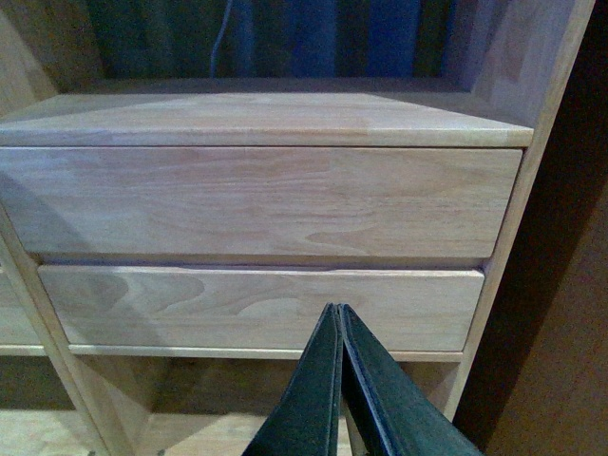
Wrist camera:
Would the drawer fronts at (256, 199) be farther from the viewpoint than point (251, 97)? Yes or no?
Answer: no
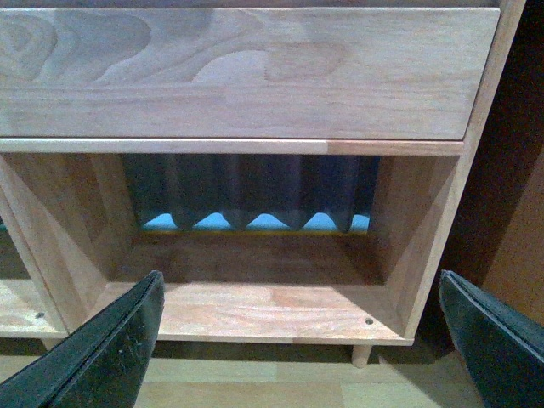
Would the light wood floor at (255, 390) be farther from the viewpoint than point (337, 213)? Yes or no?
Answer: no
